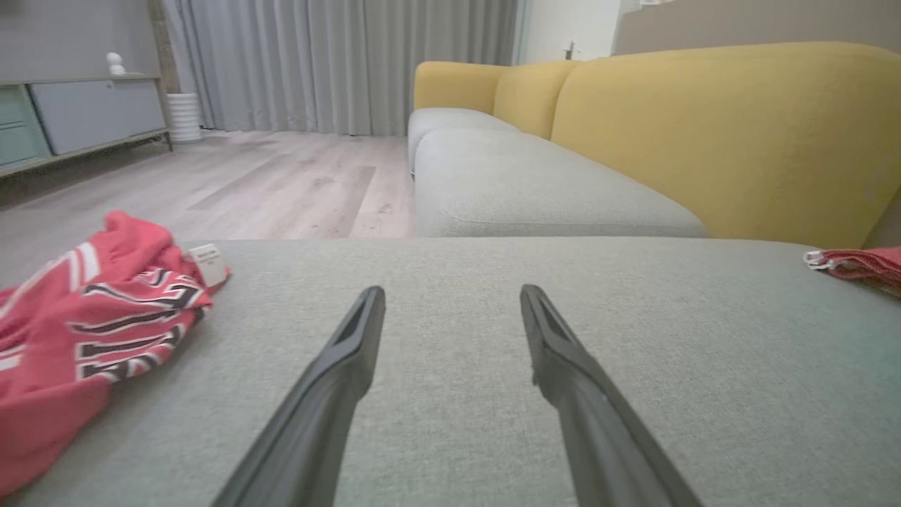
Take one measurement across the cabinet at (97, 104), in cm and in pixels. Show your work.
Actual size ≈ 32.0 cm
Edges: (91, 80), (107, 143)
Size in pixels = √((107 - 91)² + (143 - 80)²) = 65 px
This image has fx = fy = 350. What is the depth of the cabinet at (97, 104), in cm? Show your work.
Depth = focal length · actual size / size in pixels = 350 · 32.0 / 65 = 172.3 cm
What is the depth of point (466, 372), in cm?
21.8
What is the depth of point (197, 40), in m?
2.926
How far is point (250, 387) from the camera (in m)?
0.202
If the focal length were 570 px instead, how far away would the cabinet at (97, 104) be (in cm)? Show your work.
Depth = focal length · actual size / size in pixels = 570 · 32.0 / 65 = 280.6 cm
